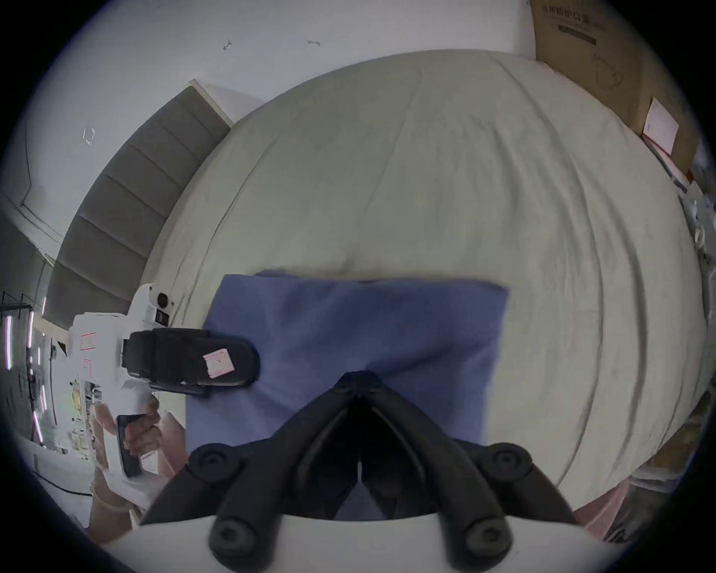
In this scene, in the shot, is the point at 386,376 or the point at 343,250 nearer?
the point at 386,376

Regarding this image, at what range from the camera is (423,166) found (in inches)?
7.78

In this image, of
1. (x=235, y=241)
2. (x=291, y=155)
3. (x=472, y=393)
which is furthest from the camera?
(x=291, y=155)

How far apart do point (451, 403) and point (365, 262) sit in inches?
5.06

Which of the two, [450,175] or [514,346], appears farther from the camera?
[450,175]

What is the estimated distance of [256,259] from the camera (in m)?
0.231

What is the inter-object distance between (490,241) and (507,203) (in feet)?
0.159

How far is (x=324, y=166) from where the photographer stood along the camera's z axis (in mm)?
254

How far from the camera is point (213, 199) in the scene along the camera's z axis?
36.6 centimetres

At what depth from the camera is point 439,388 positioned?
12.4 cm

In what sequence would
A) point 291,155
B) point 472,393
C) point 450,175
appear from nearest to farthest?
point 472,393 < point 450,175 < point 291,155

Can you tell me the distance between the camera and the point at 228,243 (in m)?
0.270

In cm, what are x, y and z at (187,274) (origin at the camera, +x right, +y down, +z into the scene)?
(-30.1, -2.2, 29.4)

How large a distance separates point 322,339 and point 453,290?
10.2 centimetres

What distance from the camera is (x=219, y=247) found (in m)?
0.276

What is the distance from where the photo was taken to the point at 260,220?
0.258 metres

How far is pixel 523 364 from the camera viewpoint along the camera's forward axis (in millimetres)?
110

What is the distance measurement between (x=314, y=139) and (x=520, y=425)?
0.443 m

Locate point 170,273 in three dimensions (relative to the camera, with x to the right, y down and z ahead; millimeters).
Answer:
(-394, -28, 332)

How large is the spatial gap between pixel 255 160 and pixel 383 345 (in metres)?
0.437

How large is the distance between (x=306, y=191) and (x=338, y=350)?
0.653ft

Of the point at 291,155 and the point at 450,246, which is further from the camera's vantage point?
the point at 291,155

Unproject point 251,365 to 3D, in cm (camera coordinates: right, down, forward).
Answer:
(-8.5, 6.3, 14.8)
